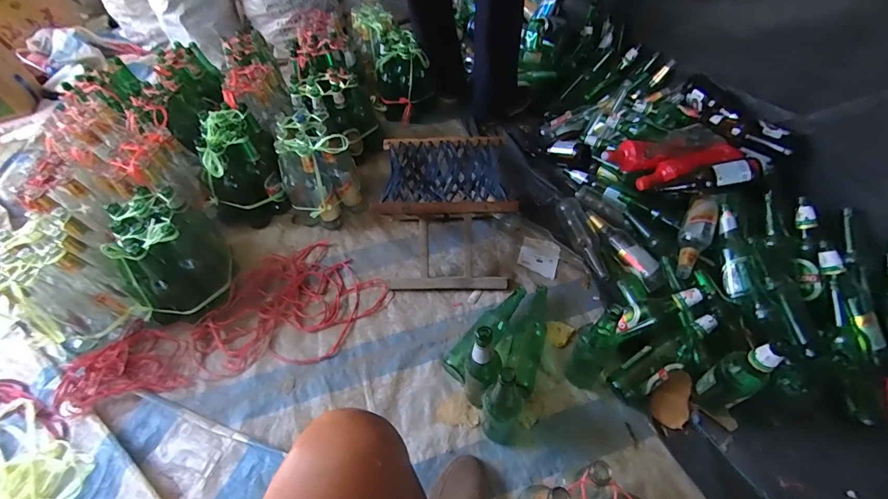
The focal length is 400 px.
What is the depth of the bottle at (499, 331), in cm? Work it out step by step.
Edge pixels: (525, 289), (449, 373)
Actual span ≈ 26.1 cm
Span in pixels = sqrt((525 - 449)^2 + (373 - 289)^2) = 113 px
Distance from the camera = focal length * actual span / span in pixels = 400 * 26.1 / 113 = 92.4 cm
